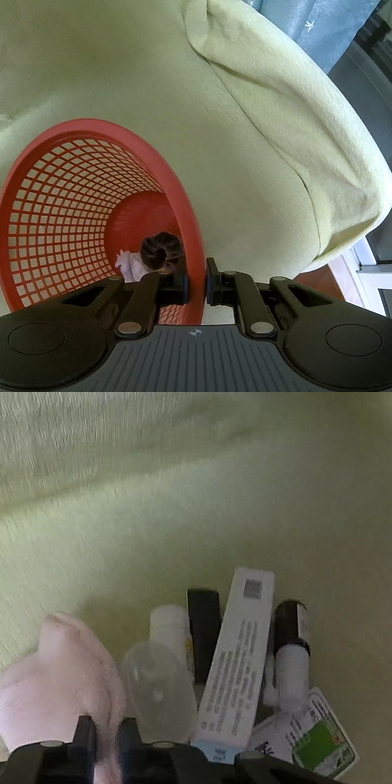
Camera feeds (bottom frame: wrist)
nearer the camera? the surface at column 255, row 486 or the surface at column 277, row 597
Options: the surface at column 255, row 486 | the surface at column 277, row 597
=> the surface at column 277, row 597
How far is the surface at column 269, row 414 from me, looking through this camera?
Options: 377mm | 266mm
=> 377mm
For this image, determine the depth of the surface at column 320, row 608.
Options: 288mm | 179mm | 70mm | 112mm
=> 288mm
So how far is the surface at column 277, row 597 from the surface at column 255, row 486?
Options: 65mm | 106mm
=> 106mm
What's the camera's distance to the surface at column 105, row 634?
Options: 248mm | 348mm
=> 248mm
Is the surface at column 85, row 769 more distant from the camera than 200mm?
Options: No | Yes
=> No
Tell me the distance between the camera and the surface at column 308, row 532.
Options: 322mm | 636mm | 163mm | 1253mm
=> 322mm
